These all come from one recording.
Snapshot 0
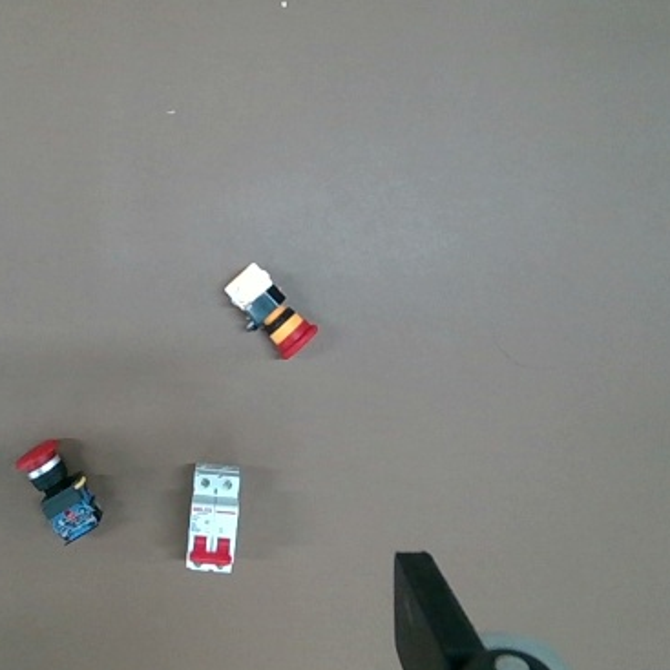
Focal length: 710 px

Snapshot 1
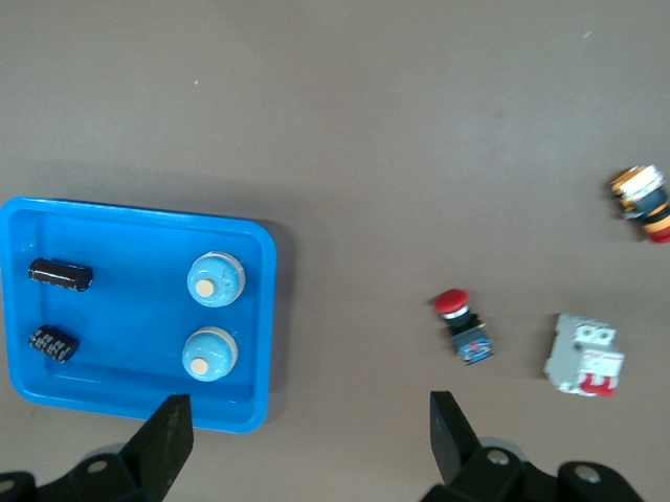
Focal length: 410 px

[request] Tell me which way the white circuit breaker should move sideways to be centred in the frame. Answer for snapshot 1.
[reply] Left.
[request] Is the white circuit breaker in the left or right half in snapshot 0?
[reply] Left.
